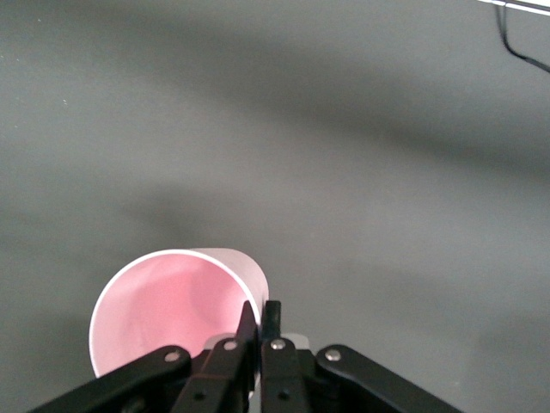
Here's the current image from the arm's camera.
Question: In three-dimensional space, how far apart are the surface at (450,262) and the surface at (356,371), in mm? No need to be exact. Answer in JSON.
Answer: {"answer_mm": 417}

Question: In three-dimensional space, how far apart are the surface at (75,182) and the surface at (392,305), in mm? No need to be exact. Answer in JSON.
Answer: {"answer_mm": 488}

Question: In three-dimensional space, how far apart are the surface at (326,251) and the surface at (436,393), in mm? No need to be exact. Answer in JSON.
Answer: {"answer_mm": 274}

Question: distance from camera to the surface at (411,376), in mm? No need to be exact. Answer in JSON.
Answer: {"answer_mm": 487}

Question: What's the range from the camera to the surface at (436,393), in mm? No need to be exact. Answer in JSON.
Answer: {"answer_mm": 489}

Question: What's the depth of the surface at (450,262) in this frame, in mm? No need to be exact. Answer in JSON.
Answer: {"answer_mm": 458}

Question: Depth reading at the surface at (392,305), in mm? No need to be exact. Answer in JSON.
Answer: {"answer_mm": 472}

